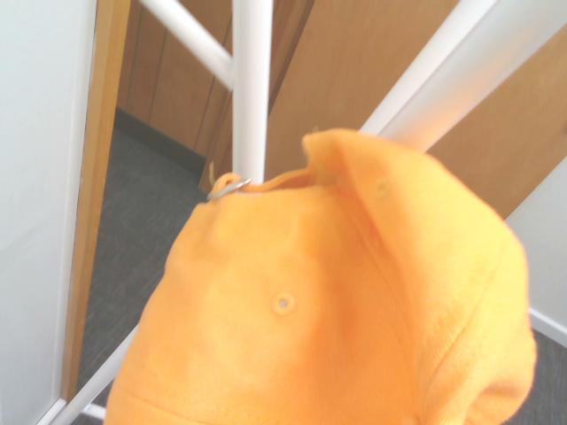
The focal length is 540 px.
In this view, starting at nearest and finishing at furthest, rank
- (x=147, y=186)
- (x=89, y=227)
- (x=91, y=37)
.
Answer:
(x=91, y=37), (x=89, y=227), (x=147, y=186)

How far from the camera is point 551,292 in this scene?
206.6 cm

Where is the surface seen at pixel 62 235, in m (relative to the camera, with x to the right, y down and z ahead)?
(-0.348, 0.043, 0.848)

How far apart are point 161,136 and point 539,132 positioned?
1.355 metres

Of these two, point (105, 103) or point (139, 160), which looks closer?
point (105, 103)

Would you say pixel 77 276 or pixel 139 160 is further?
pixel 139 160

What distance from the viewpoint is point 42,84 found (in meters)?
0.606

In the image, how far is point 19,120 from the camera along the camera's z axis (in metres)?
0.602

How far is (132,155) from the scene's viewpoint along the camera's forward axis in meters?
2.131

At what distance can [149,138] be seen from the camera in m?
2.173

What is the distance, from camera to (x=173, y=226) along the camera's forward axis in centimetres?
196.7

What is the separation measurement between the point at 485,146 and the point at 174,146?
3.797 ft

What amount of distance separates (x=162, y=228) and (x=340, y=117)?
749 millimetres

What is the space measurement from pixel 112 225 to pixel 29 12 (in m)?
1.409

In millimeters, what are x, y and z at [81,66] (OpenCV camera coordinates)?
(-245, -170, 655)

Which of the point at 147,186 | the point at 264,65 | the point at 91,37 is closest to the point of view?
the point at 264,65

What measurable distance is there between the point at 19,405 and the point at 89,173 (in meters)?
0.568

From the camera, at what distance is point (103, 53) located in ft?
2.152

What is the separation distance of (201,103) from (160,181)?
1.154ft

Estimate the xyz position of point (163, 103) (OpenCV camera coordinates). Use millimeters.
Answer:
(-462, -399, 2055)

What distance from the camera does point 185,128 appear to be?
6.824ft

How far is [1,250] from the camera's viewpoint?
708 millimetres

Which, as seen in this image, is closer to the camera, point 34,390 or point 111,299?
point 34,390
